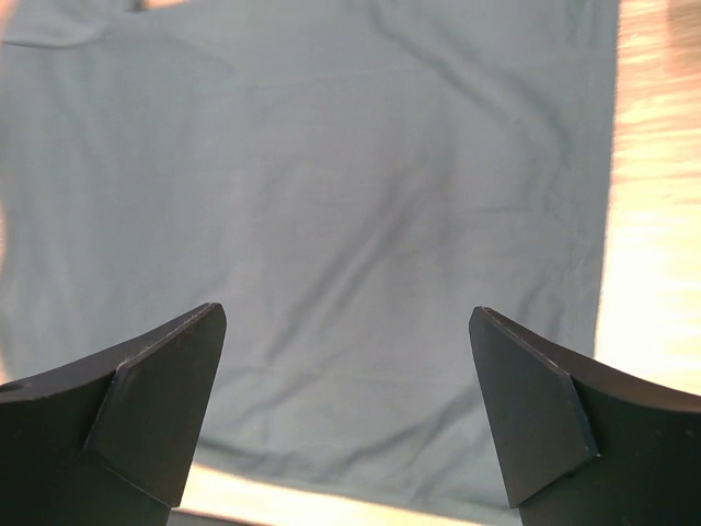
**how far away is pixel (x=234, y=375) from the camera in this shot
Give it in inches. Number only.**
15.2

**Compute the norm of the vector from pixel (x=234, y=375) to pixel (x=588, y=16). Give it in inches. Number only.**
15.2

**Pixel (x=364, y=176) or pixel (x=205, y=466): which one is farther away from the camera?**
pixel (x=205, y=466)

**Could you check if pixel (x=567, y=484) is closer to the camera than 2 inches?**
no

